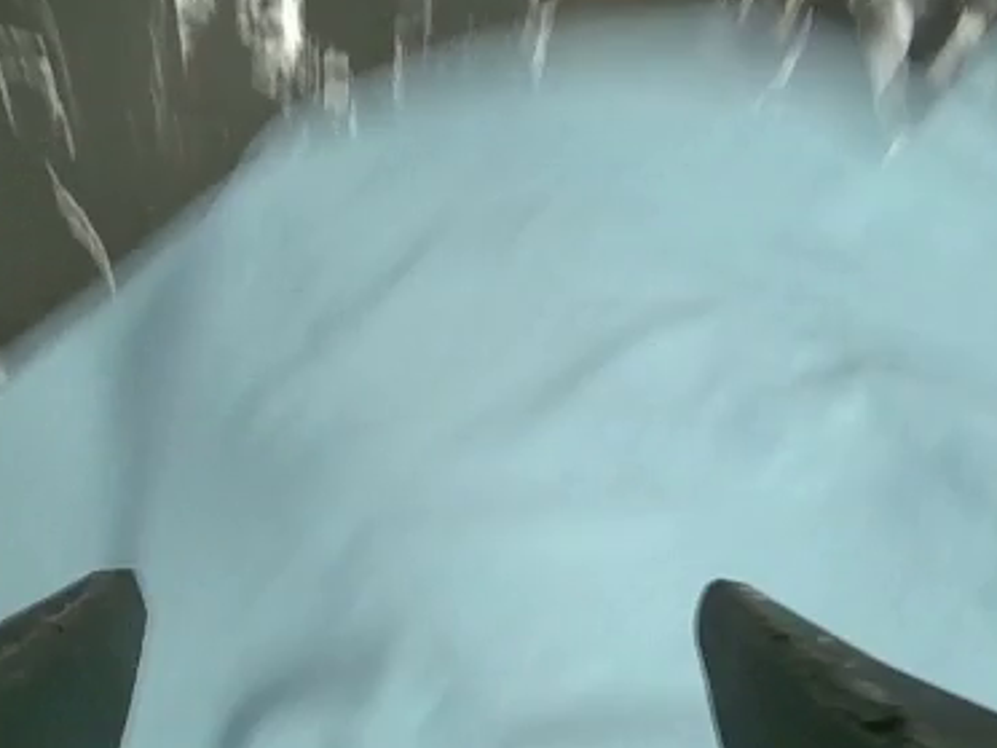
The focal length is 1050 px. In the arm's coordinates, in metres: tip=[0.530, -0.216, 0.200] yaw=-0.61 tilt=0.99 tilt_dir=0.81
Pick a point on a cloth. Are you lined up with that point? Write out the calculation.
Cloth: at (523, 355)
Going straight down, the gripper lands at: (298, 594)
Error right in the image ~ 0.067 m
Error up in the image ~ 0.075 m
Image right, in the arm's axes = (cos(yaw), sin(yaw)) = (cos(-0.61), sin(-0.61)) = (0.820, -0.573)
Image up, in the arm's axes = (-sin(yaw), cos(yaw)) = (0.573, 0.820)
Move = error right * image right + error up * image up = 0.067 * (0.820, -0.573) + 0.075 * (0.573, 0.820) = (0.098, 0.023) m
New position = tip + move = (0.530, -0.216) + (0.098, 0.023) = (0.628, -0.193) m
Distance to move = sqrt(0.098**2 + 0.023**2) = 0.101 m
Lined up (within 0.02 m)? 0.101 >= 0.02, so no
